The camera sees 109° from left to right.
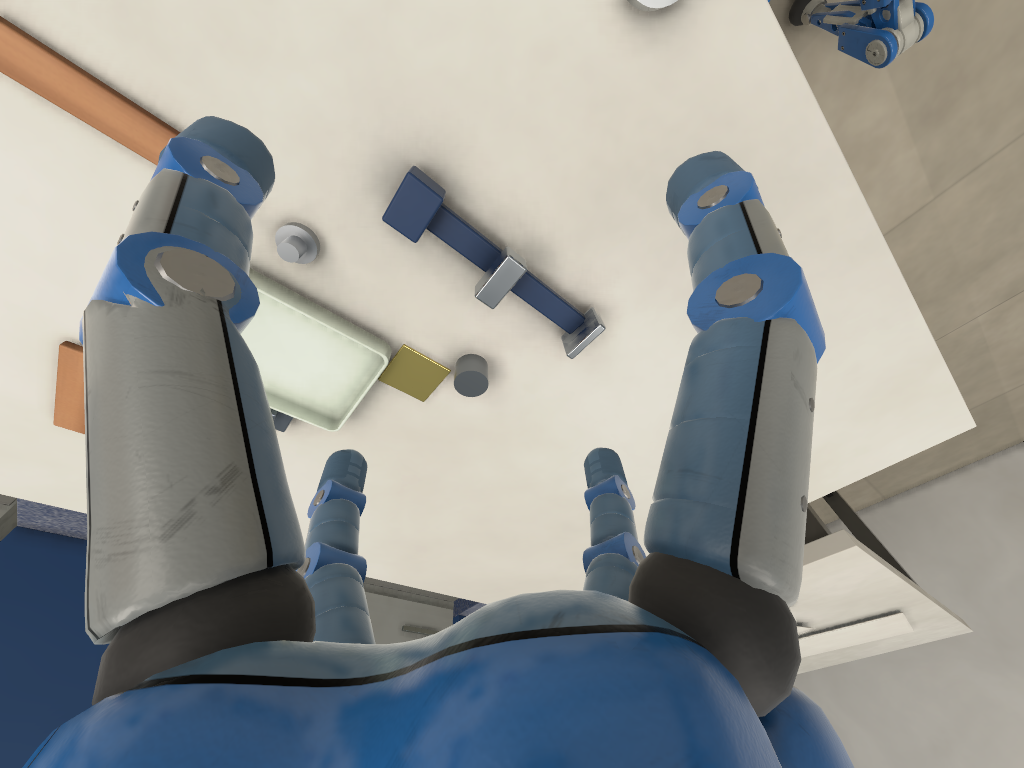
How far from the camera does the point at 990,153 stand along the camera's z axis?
3.029 ft

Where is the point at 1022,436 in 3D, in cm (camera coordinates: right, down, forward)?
(244.4, 25.1, 173.4)

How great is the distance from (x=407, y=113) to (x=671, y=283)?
23.4cm

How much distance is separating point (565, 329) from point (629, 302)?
0.204 ft

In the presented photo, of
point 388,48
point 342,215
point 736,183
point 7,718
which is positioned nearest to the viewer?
point 736,183

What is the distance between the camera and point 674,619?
42 mm

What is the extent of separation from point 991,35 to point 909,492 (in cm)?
213.7

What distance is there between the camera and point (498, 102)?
22.5 centimetres

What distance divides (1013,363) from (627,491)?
2.29m

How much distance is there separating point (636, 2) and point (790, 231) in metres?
0.20

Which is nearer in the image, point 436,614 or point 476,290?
point 476,290

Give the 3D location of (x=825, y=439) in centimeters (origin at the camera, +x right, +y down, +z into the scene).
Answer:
(40.4, 7.2, 46.7)

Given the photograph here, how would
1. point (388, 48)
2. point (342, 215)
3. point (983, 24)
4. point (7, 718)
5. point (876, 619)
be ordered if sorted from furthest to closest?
point (876, 619) → point (983, 24) → point (7, 718) → point (342, 215) → point (388, 48)

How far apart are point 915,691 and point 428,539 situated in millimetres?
2568

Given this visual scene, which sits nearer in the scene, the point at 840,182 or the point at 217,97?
the point at 217,97

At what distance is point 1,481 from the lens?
1.370 feet

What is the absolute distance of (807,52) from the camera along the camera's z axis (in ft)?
2.54

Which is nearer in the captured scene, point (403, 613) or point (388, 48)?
point (388, 48)

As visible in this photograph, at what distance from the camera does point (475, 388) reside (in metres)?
0.34

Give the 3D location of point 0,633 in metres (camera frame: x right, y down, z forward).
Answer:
(-1.068, 0.521, 0.756)

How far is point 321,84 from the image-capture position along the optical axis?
0.21 metres

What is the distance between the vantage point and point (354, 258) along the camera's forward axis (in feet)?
0.92

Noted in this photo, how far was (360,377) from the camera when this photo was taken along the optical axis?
0.35 m
